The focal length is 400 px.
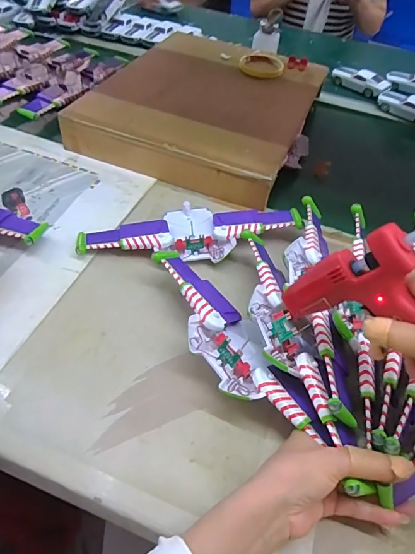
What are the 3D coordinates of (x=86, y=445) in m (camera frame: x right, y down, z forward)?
(-0.112, 0.156, 0.372)

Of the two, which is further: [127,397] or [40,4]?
[40,4]

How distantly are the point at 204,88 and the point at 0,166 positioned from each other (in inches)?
14.78

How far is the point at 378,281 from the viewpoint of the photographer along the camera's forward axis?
0.952ft

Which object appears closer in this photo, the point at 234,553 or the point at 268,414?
the point at 234,553

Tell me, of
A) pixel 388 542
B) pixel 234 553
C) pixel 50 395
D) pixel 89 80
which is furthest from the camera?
pixel 89 80

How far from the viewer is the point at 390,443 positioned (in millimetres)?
325

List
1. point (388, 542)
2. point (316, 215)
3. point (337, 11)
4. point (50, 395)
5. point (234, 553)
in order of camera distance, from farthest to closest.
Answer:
point (337, 11) > point (316, 215) > point (50, 395) > point (388, 542) > point (234, 553)

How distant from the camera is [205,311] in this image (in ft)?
1.367

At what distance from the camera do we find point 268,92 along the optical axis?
734 mm

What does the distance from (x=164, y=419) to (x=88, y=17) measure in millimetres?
1023

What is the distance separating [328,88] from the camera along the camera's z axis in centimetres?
91.3

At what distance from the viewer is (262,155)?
0.598 m

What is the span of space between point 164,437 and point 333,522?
163 mm

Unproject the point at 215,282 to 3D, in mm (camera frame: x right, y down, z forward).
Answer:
(10, 7, 504)

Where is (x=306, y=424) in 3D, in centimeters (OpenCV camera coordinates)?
(8.7, 13.0, 35.2)

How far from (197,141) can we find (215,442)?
0.420m

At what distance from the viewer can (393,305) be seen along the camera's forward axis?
0.950 ft

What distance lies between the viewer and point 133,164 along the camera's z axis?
2.086ft

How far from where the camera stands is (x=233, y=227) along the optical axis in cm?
52.2

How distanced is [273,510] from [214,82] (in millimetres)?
684

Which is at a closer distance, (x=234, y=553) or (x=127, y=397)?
(x=234, y=553)

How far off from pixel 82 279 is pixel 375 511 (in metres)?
0.388
